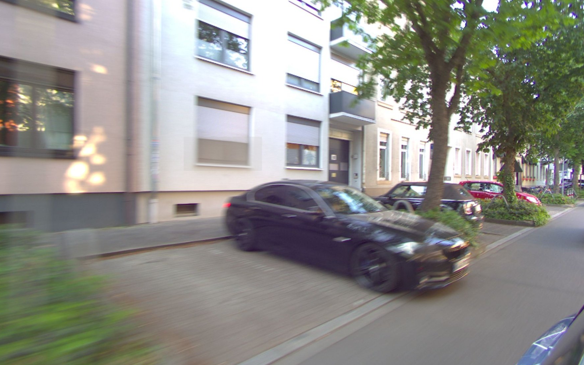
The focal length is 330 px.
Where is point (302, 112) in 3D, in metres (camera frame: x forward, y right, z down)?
(12.74, 0.39, -2.63)

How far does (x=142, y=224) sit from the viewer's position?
8.38 m

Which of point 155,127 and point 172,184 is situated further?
point 172,184

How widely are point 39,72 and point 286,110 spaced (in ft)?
33.5

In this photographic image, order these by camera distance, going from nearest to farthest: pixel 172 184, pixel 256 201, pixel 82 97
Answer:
pixel 256 201 → pixel 82 97 → pixel 172 184

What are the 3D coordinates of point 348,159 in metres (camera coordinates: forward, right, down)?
(16.23, 2.77, -1.11)

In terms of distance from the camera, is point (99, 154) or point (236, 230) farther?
point (99, 154)

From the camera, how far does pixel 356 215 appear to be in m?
4.86

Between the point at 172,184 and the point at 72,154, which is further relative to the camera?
the point at 172,184

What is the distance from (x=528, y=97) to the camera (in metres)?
12.9

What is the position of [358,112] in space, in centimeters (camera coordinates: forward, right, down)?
(1434, 290, -293)

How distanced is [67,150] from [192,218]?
141 inches

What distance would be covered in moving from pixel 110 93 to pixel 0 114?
5955mm

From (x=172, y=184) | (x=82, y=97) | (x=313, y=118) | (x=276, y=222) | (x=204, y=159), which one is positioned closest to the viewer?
(x=276, y=222)

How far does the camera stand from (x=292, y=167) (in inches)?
488

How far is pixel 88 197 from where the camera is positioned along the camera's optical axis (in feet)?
24.8

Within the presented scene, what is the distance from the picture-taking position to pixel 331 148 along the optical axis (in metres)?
15.3

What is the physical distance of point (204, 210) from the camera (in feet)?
32.6

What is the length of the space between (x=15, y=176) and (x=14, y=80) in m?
1.95

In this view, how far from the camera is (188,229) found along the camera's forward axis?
7.99m

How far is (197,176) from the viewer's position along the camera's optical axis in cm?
957

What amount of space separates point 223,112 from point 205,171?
193 centimetres

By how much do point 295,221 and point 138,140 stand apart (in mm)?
5152
